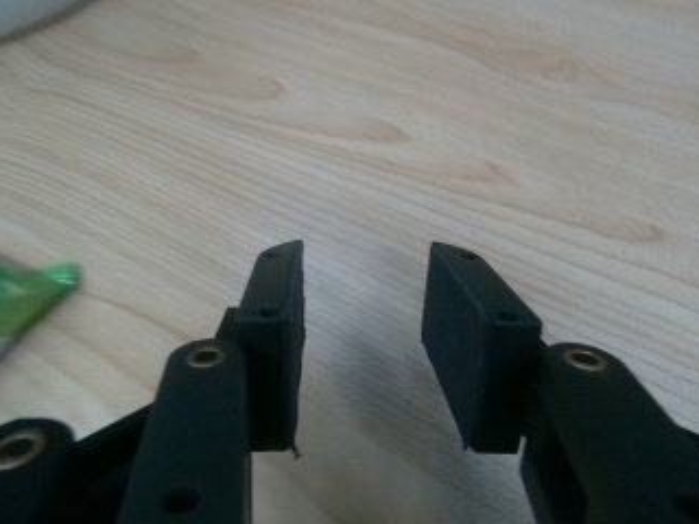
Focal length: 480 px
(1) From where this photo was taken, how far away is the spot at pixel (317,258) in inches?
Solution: 5.5 in
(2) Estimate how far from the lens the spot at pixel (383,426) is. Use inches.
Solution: 4.6 in
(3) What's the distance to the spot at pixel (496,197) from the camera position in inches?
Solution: 6.0 in
